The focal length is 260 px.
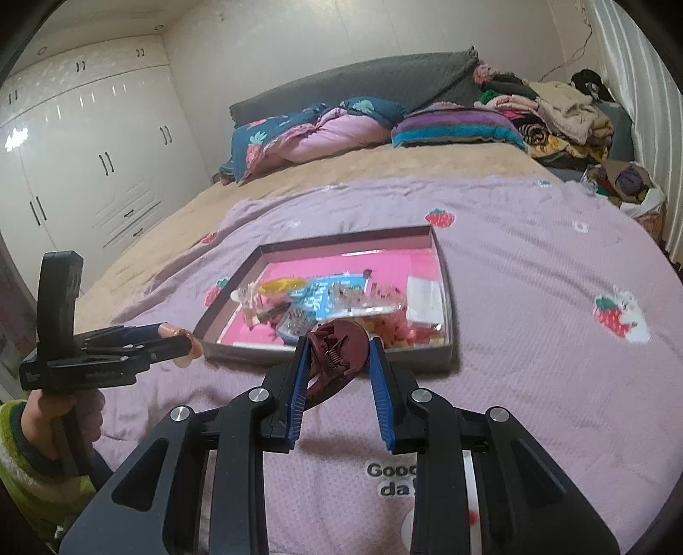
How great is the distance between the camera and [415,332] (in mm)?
250

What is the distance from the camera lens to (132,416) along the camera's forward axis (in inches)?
9.54

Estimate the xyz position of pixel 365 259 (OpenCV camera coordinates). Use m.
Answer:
(0.040, -0.033, 0.406)

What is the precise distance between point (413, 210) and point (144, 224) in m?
2.464

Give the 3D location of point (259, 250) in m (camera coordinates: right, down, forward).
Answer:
(-0.145, -0.054, 0.460)

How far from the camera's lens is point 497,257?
0.321 meters

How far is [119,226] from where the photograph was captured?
5.460 feet

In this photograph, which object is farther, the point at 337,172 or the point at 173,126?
the point at 173,126

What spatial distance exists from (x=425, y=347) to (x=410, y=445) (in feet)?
0.506

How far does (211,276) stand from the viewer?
19.19 inches

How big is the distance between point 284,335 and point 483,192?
51.3 cm

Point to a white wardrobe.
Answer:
[86,162]

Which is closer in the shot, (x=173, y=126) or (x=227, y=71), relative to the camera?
(x=227, y=71)

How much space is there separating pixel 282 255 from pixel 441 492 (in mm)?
446

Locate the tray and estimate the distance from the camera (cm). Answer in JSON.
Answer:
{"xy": [354, 237], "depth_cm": 41.5}

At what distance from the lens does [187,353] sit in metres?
0.194

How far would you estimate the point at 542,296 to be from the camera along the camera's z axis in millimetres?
244

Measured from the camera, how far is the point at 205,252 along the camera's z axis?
0.592 meters

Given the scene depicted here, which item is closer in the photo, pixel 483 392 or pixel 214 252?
pixel 483 392
